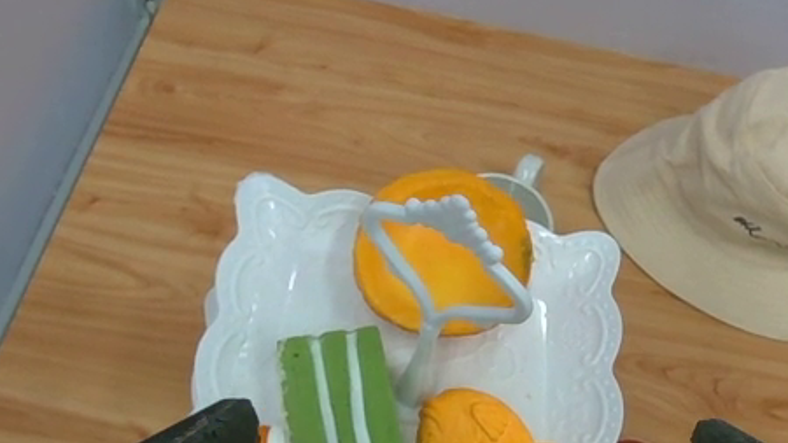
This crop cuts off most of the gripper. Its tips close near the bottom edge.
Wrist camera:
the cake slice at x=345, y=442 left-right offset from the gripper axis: 3.9 cm to the left
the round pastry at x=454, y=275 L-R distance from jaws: 0.8 cm to the left
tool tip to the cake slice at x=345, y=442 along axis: 3.9 cm
